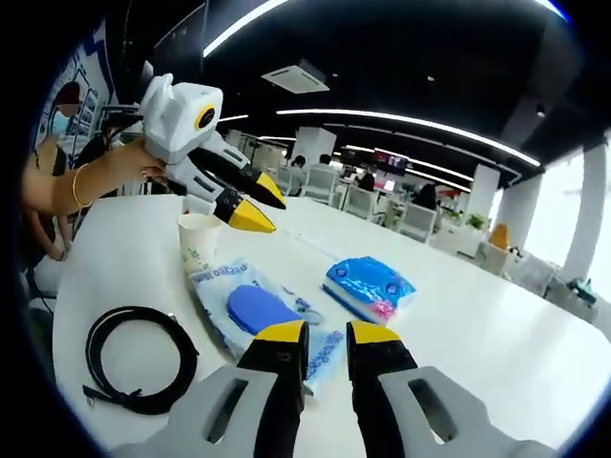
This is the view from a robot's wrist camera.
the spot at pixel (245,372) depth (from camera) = 6 centimeters
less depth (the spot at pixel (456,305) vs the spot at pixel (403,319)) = The spot at pixel (403,319)
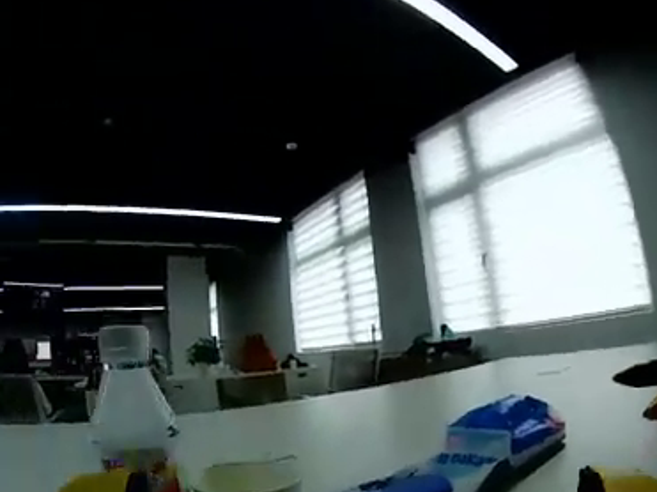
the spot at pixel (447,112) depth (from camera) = 333 centimeters
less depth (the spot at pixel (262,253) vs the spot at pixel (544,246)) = The spot at pixel (544,246)
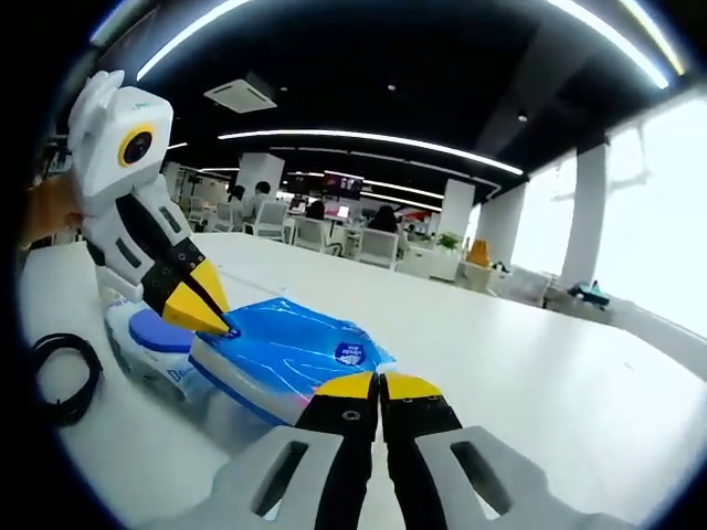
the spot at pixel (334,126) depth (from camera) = 375 centimeters
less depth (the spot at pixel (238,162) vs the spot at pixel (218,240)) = The spot at pixel (218,240)
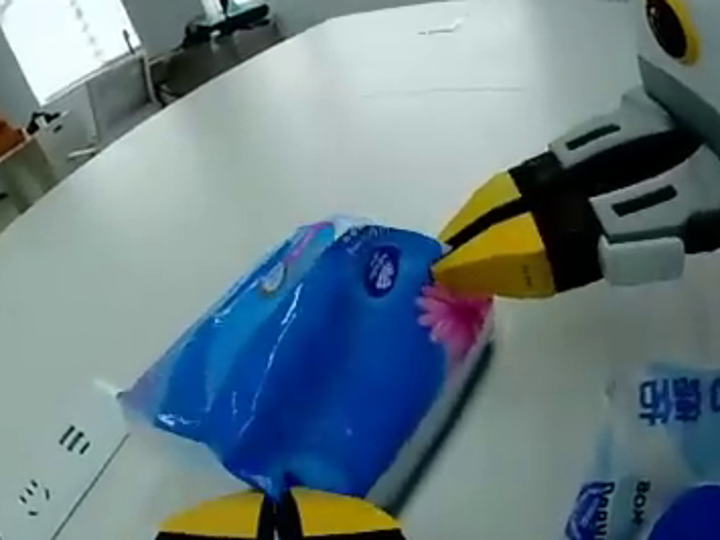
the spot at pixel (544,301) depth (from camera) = 21 centimeters
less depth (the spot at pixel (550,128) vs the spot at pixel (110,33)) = The spot at pixel (550,128)
